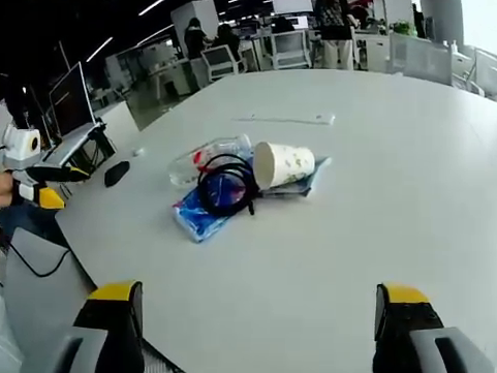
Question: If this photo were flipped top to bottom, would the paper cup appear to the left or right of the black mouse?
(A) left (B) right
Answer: B

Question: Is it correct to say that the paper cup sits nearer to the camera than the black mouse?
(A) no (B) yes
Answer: B

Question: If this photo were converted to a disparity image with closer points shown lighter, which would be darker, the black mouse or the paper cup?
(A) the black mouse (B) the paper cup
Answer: A

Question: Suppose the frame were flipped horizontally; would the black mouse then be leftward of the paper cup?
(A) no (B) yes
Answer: A

